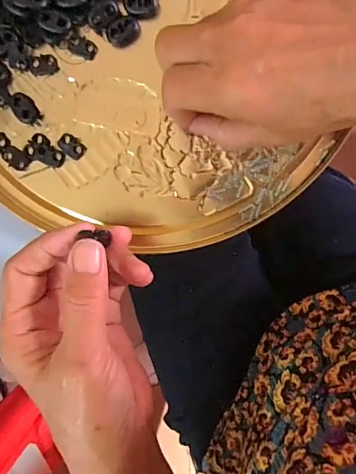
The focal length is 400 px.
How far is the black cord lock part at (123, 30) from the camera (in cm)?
26.4
